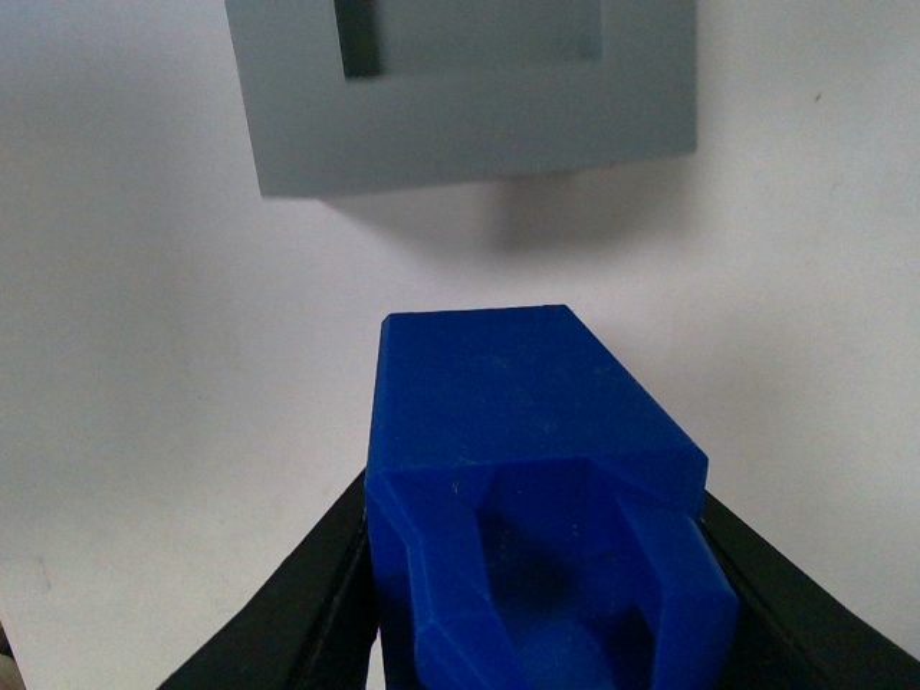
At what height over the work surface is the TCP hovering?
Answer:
The drop is 107 millimetres.
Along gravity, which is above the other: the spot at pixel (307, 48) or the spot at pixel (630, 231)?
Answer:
The spot at pixel (307, 48) is higher.
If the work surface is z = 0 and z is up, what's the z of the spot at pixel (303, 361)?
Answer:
Its height is 0 millimetres.
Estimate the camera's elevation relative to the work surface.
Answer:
The camera is at 198 millimetres.
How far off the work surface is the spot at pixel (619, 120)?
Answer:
It's 82 millimetres up.
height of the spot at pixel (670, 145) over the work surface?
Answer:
It's 81 millimetres up.
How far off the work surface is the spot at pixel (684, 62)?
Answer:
Its height is 82 millimetres.
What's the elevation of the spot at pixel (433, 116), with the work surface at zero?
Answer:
It's 82 millimetres up.
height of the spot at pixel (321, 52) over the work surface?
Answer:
Its height is 83 millimetres.
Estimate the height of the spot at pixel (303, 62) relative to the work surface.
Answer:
Its height is 83 millimetres.
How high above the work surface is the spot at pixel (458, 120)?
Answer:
It's 82 millimetres up.
